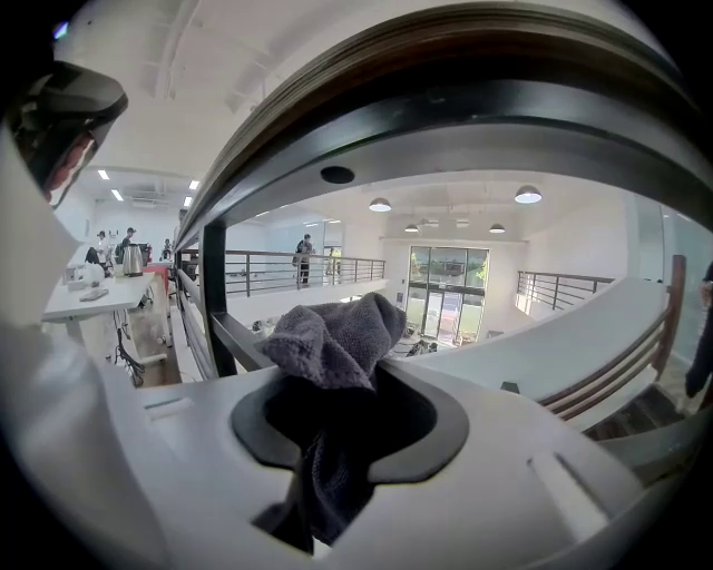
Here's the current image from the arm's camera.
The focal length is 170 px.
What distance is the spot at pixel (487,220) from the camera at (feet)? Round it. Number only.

17

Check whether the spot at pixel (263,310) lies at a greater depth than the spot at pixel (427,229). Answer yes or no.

no

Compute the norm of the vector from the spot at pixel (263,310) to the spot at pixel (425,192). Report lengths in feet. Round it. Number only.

19

